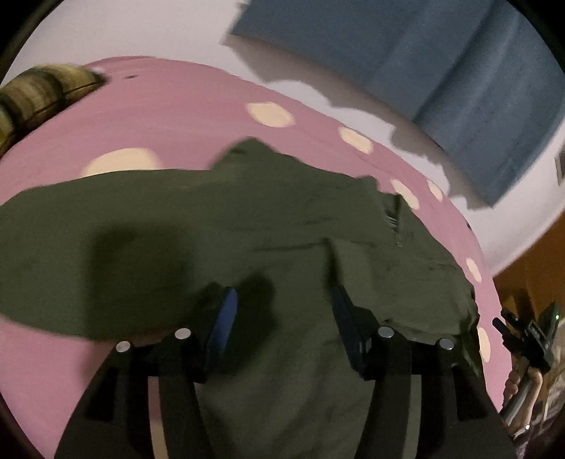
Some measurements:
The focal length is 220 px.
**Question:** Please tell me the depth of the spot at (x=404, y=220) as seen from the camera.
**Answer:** It's 38.7 centimetres away.

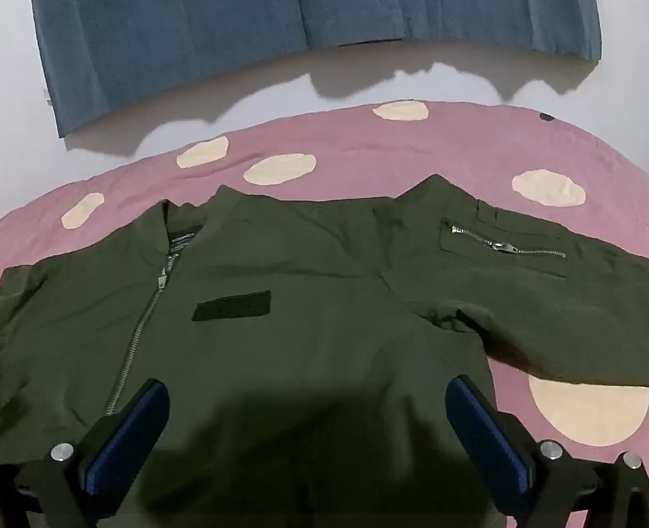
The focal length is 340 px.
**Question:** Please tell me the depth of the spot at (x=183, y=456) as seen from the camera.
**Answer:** It's 16.5 centimetres away.

